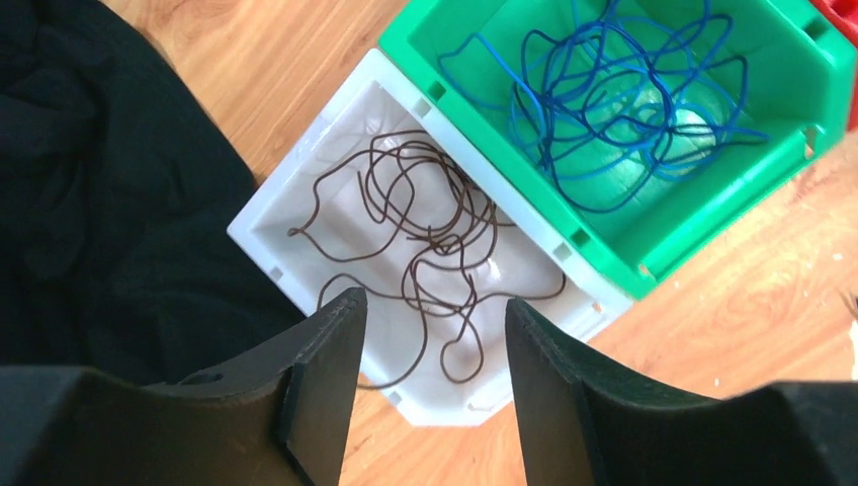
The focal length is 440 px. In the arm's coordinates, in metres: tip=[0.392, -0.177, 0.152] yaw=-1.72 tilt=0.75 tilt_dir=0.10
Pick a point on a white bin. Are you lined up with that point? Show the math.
White bin: at (314, 162)
Where the gripper would land if it went straight down: (484, 247)
Error right in the image ≈ -0.078 m
Error up in the image ≈ 0.049 m
Image right, in the arm's axes = (cos(yaw), sin(yaw)) = (cos(-1.72), sin(-1.72)) = (-0.149, -0.989)
Image up, in the arm's axes = (-sin(yaw), cos(yaw)) = (0.989, -0.149)
Move = error right · image right + error up · image up = -0.078 · (-0.149, -0.989) + 0.049 · (0.989, -0.149) = (0.060, 0.070) m
New position = tip + move = (0.392, -0.177) + (0.060, 0.070) = (0.452, -0.107) m
Distance to move = √(0.060² + 0.070²) = 0.092 m
Lined up (within 0.02 m)? 0.092 ≥ 0.02, so no
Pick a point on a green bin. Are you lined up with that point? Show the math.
Green bin: at (799, 71)
Where the gripper would land if it went straight down: (484, 247)
Error right in the image ≈ 0.130 m
Error up in the image ≈ 0.087 m
Image right, in the arm's axes = (cos(yaw), sin(yaw)) = (cos(-1.72), sin(-1.72)) = (-0.149, -0.989)
Image up, in the arm's axes = (-sin(yaw), cos(yaw)) = (0.989, -0.149)
Move = error right · image right + error up · image up = 0.130 · (-0.149, -0.989) + 0.087 · (0.989, -0.149) = (0.067, -0.142) m
New position = tip + move = (0.392, -0.177) + (0.067, -0.142) = (0.459, -0.319) m
Distance to move = √(0.067² + (-0.142)²) = 0.157 m
Lined up (within 0.02 m)? 0.157 ≥ 0.02, so no
